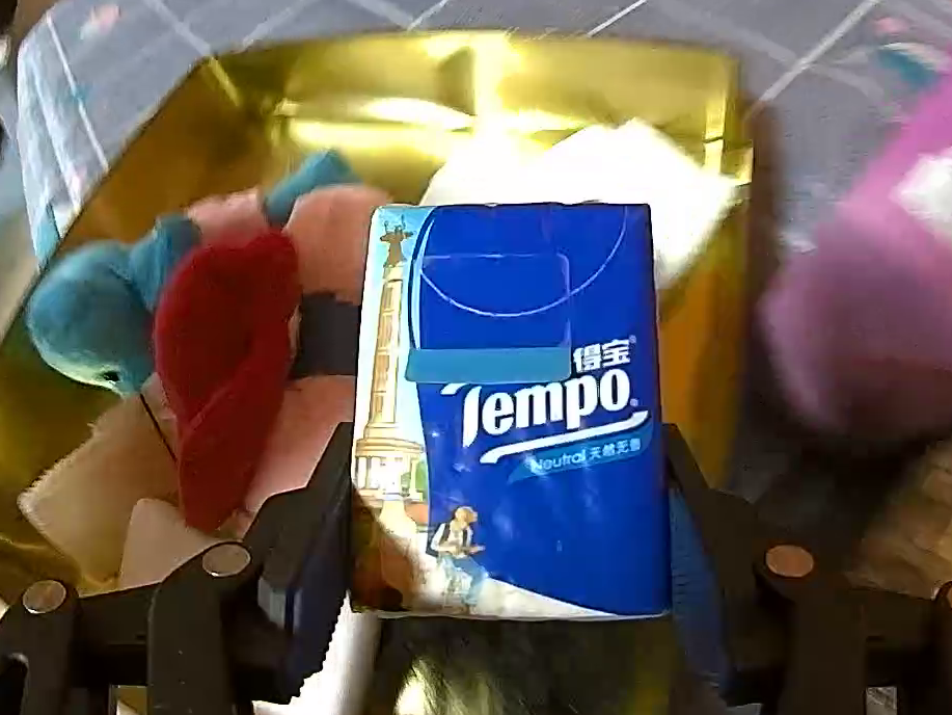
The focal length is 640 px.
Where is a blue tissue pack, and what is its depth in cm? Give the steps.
Position in the image: (510, 420)
Edge pixels: (355, 411), (659, 411)
Size in pixels = 659 - 355 = 304 px
Actual size ≈ 5.1 cm
Distance from the camera = focal length · actual size / size in pixels = 640 · 5.1 / 304 = 10.7 cm
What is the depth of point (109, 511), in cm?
18.9
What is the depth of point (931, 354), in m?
0.12
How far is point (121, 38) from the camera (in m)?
0.48
